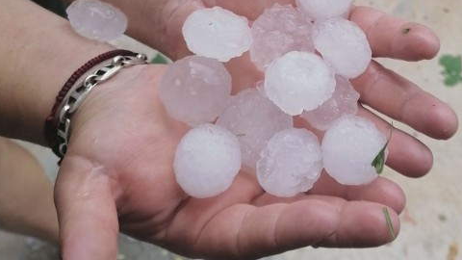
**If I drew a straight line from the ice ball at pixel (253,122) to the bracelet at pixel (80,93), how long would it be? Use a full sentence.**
The real-world distance between the ice ball at pixel (253,122) and the bracelet at pixel (80,93) is approximately 4.0 inches.

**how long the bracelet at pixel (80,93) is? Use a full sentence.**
The longest measurement of the bracelet at pixel (80,93) is around 2.5 inches.

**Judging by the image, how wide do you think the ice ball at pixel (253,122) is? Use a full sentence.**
The physical width of the ice ball at pixel (253,122) comes out to 1.8 inches.

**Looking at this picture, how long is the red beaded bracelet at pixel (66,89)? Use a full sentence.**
Physically, the red beaded bracelet at pixel (66,89) is about 2.5 inches in length.

